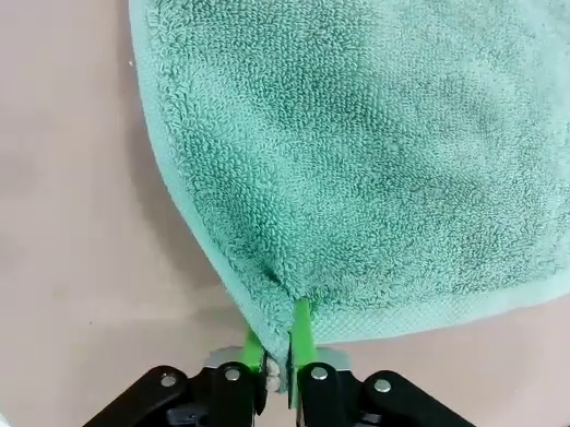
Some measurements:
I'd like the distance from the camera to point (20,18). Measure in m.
The distance from the camera to point (20,18) is 0.099 metres.
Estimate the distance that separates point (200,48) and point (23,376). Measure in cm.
Between point (200,48) and point (23,376), the distance is 16.9 centimetres.
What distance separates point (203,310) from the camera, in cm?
The range from the camera to point (203,310) is 15.0 centimetres.
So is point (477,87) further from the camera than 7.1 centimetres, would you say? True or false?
true
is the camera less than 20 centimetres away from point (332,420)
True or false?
true
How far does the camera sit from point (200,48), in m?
Point (200,48) appears at a camera distance of 0.110 metres.
